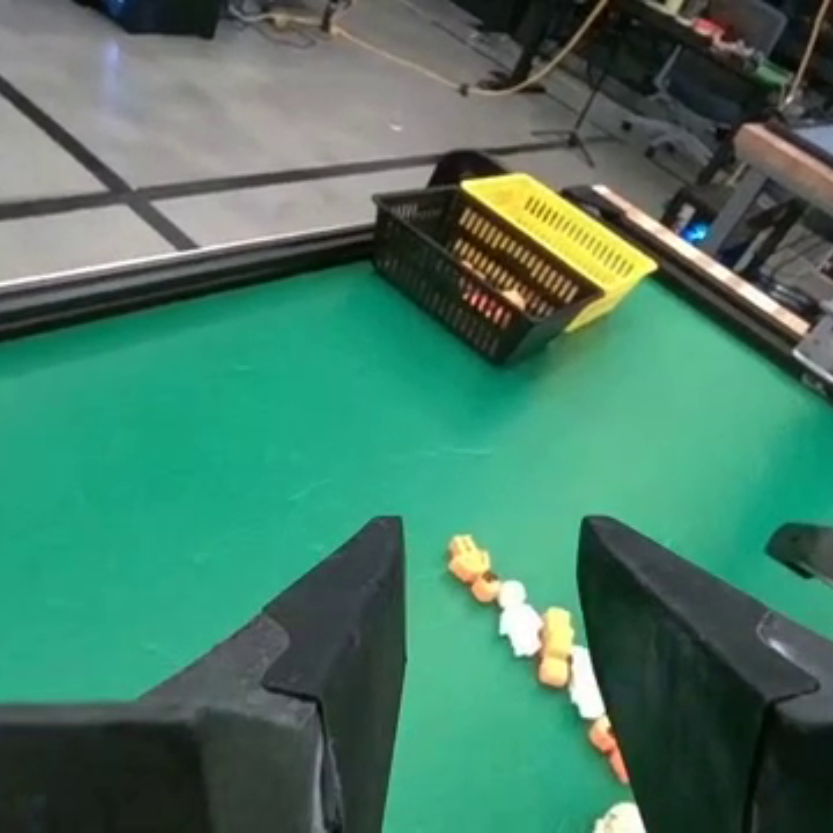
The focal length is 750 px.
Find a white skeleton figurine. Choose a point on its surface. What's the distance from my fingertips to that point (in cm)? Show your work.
Where the fingertips would meet: at (494, 554), depth ≈ 11.0 cm
White skeleton figurine: at (521, 623), depth ≈ 35.4 cm
Forward = object depth − fingertip depth = 35.4 − 11.0 = 24.4 cm
Right of the fingertips ≈ 3.6 cm
Down from the fingertips ≈ 7.6 cm
Total distance = √(forward² + right² + down²) = √(24.4² + 3.6² + 7.6²) = 25.8 cm
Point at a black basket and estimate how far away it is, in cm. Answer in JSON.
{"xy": [429, 262], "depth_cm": 51.7}
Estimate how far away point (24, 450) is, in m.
0.322
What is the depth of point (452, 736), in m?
0.302
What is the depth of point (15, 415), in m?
0.332
